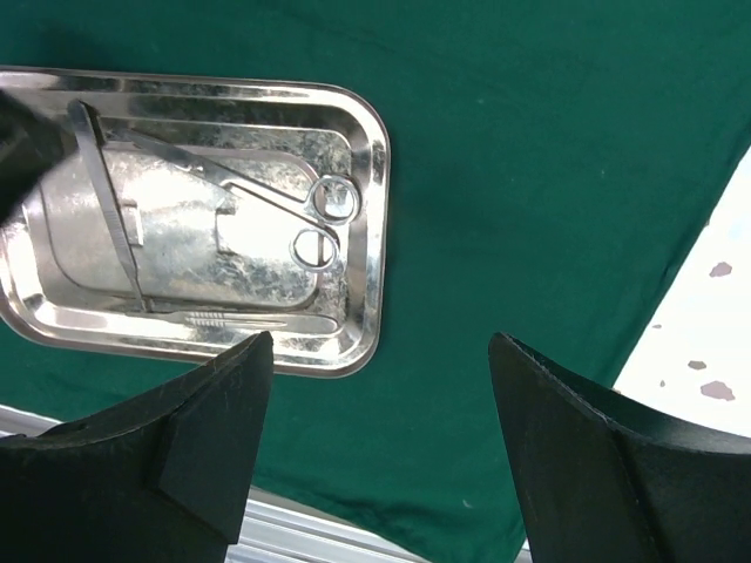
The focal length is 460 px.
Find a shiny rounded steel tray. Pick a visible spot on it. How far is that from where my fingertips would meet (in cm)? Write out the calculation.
Where the fingertips would meet: at (380, 344), depth ~ 14.9 cm
Shiny rounded steel tray: at (220, 275), depth ~ 27.5 cm
Ahead = object depth - fingertip depth = 27.5 - 14.9 = 12.6 cm
Right of the fingertips ~ -9.7 cm
Down from the fingertips ~ -2.6 cm
Distance = sqrt(ahead**2 + right**2 + down**2) = sqrt(12.6**2 + (-9.7)**2 + (-2.6)**2) = 16.1 cm
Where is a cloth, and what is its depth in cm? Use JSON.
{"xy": [569, 134], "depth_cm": 22.8}
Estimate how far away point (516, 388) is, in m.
0.120
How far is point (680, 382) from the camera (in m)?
0.270
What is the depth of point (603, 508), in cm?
7.3
